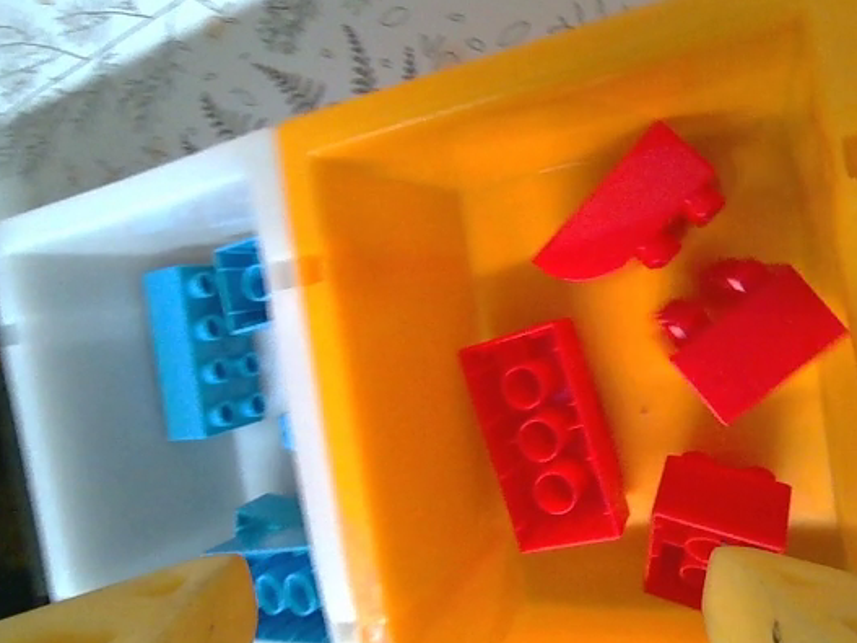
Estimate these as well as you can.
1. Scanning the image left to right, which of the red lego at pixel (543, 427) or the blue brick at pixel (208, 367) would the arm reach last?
the red lego
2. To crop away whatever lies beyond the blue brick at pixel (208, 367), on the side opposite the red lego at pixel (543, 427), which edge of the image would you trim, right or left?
left
